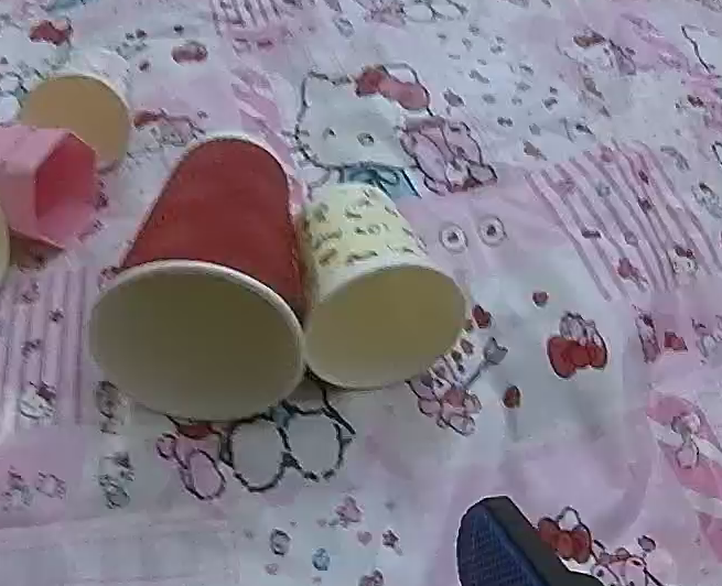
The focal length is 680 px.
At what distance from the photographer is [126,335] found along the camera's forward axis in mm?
252

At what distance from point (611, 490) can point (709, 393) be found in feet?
0.225

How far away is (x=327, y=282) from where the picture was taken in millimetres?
262

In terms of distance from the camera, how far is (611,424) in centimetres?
27.5

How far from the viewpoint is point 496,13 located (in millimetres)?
491

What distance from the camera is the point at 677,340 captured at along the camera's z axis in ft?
0.974

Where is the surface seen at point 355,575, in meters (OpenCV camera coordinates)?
(0.002, 0.104, 0.239)

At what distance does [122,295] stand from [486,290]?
0.570ft

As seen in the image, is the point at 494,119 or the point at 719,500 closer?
the point at 719,500

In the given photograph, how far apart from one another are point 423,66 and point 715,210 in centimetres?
21.3

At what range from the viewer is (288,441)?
28.0 centimetres

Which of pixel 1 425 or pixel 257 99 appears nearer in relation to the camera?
pixel 1 425

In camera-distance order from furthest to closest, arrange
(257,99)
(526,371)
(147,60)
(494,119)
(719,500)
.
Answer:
(147,60), (257,99), (494,119), (526,371), (719,500)

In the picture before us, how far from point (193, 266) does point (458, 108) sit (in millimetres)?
241

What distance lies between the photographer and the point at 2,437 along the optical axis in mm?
270

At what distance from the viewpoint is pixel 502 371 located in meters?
0.301

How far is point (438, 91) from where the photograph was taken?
0.423 m

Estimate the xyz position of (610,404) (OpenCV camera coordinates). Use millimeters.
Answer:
(111, 46, 281)

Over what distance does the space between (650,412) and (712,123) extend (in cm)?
22.9

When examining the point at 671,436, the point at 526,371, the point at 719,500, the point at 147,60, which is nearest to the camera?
the point at 719,500

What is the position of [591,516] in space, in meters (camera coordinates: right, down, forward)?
(0.097, 0.086, 0.253)

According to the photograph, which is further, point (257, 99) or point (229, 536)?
point (257, 99)

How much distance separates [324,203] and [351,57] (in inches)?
7.75
